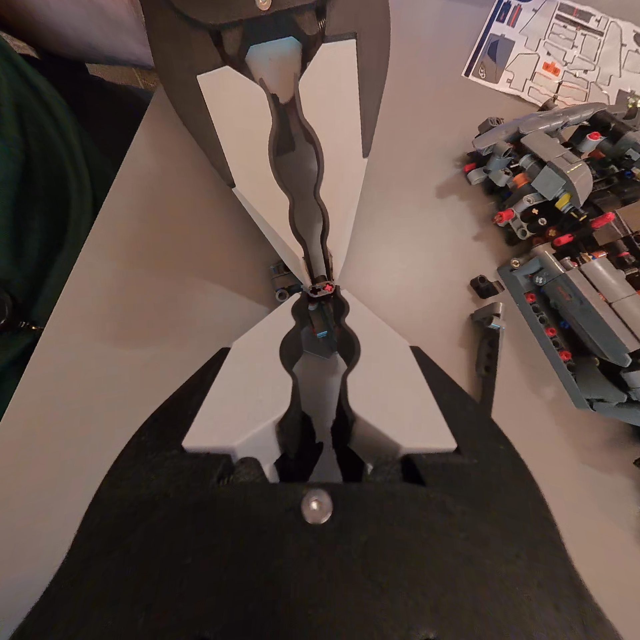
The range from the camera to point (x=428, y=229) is 0.19 metres.
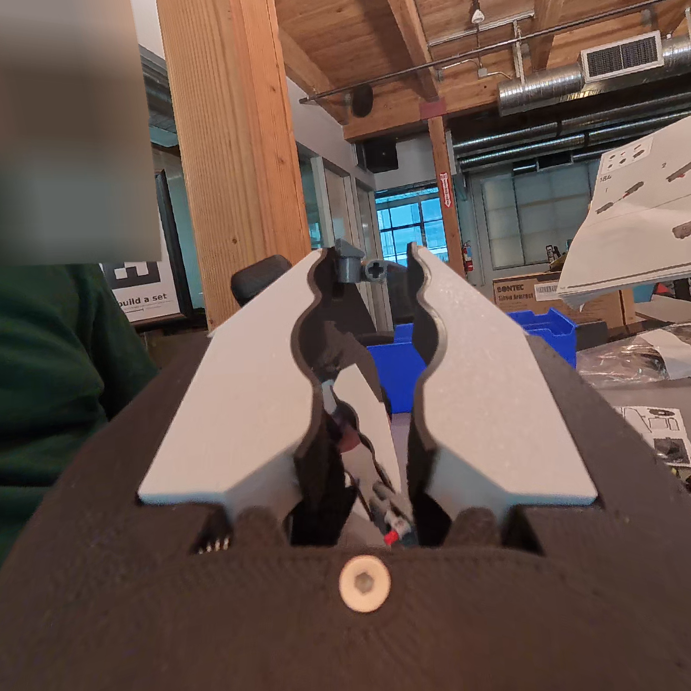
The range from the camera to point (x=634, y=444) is 0.07 metres.
